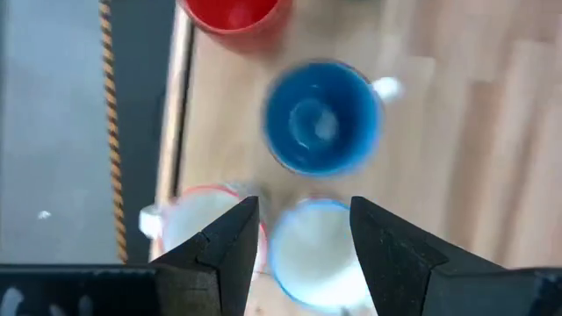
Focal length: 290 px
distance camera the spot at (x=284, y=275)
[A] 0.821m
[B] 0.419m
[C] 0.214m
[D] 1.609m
C
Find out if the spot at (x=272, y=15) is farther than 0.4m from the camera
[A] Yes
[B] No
B
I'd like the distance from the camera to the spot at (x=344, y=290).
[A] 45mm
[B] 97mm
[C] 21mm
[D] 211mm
D
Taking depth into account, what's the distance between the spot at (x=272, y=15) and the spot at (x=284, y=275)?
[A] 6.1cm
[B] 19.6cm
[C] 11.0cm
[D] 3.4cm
B
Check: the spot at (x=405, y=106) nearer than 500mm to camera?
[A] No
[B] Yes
B
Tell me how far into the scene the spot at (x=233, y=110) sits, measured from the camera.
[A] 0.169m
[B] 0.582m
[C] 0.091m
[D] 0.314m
D
